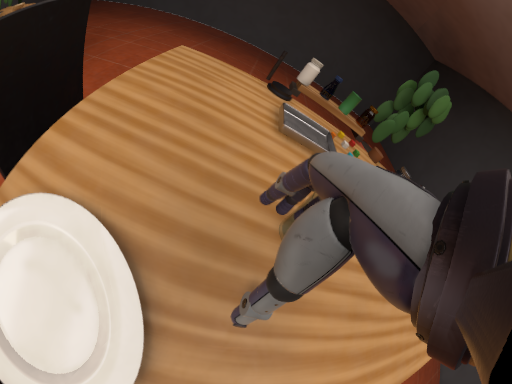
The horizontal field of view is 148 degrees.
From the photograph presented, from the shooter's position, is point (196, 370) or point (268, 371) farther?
point (268, 371)

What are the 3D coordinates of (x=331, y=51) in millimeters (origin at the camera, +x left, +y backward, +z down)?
(-2049, -4169, -3813)

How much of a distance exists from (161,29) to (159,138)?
3.935 m

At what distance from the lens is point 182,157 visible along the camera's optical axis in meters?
0.306

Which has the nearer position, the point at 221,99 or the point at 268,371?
the point at 268,371

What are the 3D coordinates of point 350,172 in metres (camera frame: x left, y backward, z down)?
(-0.043, -0.083, -0.009)

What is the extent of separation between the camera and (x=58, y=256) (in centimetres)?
13.4

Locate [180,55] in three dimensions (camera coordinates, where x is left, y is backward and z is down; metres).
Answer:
(0.251, -0.517, -0.453)

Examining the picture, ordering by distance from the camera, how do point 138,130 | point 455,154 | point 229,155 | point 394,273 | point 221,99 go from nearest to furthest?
point 394,273 → point 138,130 → point 229,155 → point 221,99 → point 455,154

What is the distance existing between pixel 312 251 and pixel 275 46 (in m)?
5.801

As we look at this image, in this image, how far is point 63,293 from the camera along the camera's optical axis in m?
0.118

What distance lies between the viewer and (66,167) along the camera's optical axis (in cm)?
18.9

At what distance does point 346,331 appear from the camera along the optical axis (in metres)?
0.266

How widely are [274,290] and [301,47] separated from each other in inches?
229.63

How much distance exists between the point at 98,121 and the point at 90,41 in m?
2.953

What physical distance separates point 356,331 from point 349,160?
361 millimetres

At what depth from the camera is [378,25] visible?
126.84 inches

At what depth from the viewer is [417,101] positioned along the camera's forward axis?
4.121 feet

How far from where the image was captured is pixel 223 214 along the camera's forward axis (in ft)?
0.943

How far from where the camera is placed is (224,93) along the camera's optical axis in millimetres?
488

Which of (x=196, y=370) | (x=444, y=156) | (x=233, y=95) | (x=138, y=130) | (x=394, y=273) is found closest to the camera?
(x=394, y=273)

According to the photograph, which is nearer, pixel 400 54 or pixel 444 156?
pixel 444 156

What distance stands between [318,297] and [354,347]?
139 millimetres
